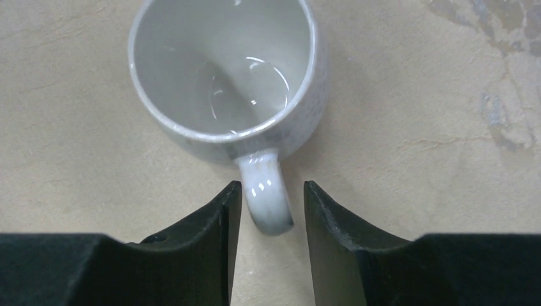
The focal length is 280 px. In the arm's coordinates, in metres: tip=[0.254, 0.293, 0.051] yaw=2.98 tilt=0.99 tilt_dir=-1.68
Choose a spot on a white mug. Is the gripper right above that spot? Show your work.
White mug: at (228, 55)
Spot straight below the gripper: (272, 185)
Gap right in the image ≈ -0.028 m
Gap up in the image ≈ 0.076 m
Image right, in the arm's axes = (cos(yaw), sin(yaw)) = (cos(2.98), sin(2.98)) = (-0.987, 0.161)
Image up, in the arm's axes = (-sin(yaw), cos(yaw)) = (-0.161, -0.987)
Move = gap right * image right + gap up * image up = -0.028 * (-0.987, 0.161) + 0.076 * (-0.161, -0.987) = (0.015, -0.080) m
Goal = tip + move = (0.254, 0.293) + (0.015, -0.080) = (0.269, 0.213) m
Distance to move = sqrt(0.015^2 + (-0.080)^2) = 0.081 m
Lined up (within 0.02 m)? 0.081 >= 0.02, so no
